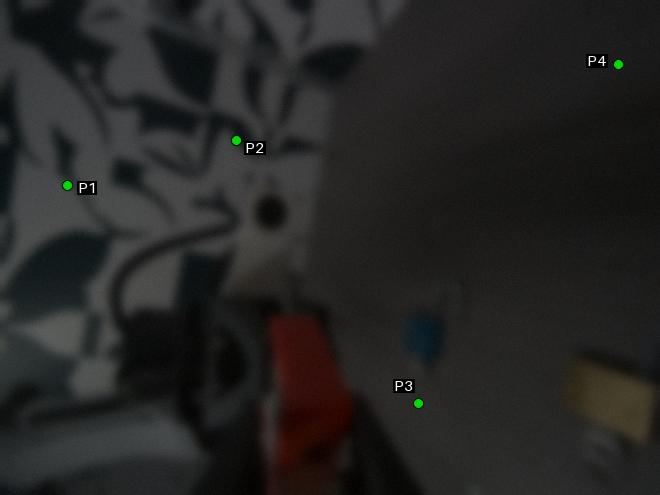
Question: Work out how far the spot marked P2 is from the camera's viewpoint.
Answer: Around 68.8 centimeters.

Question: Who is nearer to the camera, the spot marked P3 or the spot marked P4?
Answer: Closer: the spot marked P4

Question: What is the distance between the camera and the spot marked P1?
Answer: Estimated at 55.0 centimeters.

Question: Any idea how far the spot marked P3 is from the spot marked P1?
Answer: About 75.5 centimeters apart.

